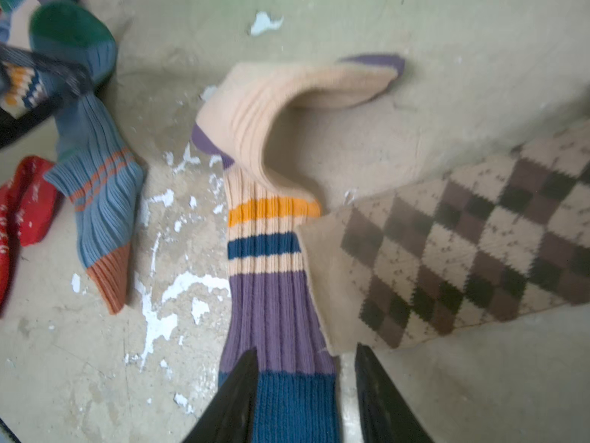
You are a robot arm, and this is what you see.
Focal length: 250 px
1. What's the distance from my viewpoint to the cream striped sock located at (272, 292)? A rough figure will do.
about 16 centimetres
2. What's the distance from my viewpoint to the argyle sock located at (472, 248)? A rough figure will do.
about 13 centimetres
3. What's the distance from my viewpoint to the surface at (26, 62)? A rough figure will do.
about 16 centimetres
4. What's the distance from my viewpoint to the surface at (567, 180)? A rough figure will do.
about 11 centimetres
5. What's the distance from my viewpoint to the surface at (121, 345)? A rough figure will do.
about 20 centimetres
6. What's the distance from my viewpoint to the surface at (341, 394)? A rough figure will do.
about 14 centimetres
